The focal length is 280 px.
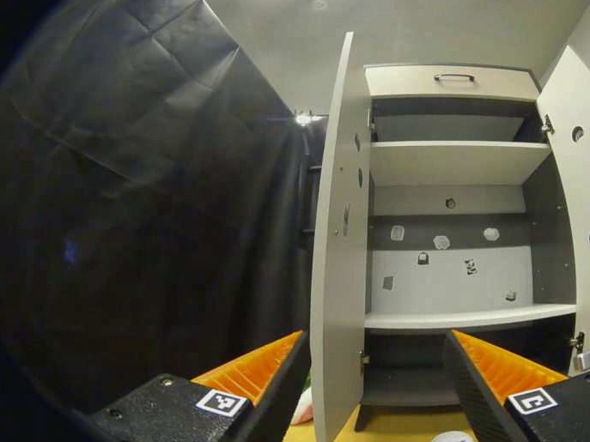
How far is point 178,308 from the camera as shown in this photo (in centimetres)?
60.6

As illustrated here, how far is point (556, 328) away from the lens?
35.4 cm

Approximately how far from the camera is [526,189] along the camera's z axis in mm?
595

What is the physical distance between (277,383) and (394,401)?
47.5 cm

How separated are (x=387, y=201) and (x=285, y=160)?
0.59 meters

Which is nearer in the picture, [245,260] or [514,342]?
[514,342]

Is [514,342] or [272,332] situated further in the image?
[272,332]

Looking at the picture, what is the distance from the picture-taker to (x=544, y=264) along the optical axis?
0.48 meters

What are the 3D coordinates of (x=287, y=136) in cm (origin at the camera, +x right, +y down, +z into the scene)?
(-5.4, -45.3, 126.2)

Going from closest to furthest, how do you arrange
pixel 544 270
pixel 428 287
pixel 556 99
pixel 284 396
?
pixel 284 396 → pixel 556 99 → pixel 544 270 → pixel 428 287

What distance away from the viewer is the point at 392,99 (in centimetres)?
61.9

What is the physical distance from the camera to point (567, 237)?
0.36m

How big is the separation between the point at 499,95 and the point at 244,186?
0.84 m

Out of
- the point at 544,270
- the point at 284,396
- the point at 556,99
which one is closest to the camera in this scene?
the point at 284,396

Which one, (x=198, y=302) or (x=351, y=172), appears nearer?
(x=351, y=172)

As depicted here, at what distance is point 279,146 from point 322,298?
102.5 cm

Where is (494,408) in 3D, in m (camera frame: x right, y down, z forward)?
(0.059, 0.077, 0.054)

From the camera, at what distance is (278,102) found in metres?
1.20

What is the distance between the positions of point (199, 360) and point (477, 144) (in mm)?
928

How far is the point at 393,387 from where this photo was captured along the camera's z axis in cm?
47.3

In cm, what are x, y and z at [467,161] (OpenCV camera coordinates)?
(42.3, -17.2, 57.3)

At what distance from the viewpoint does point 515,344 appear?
50.3cm

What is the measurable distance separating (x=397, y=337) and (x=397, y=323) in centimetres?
26.3
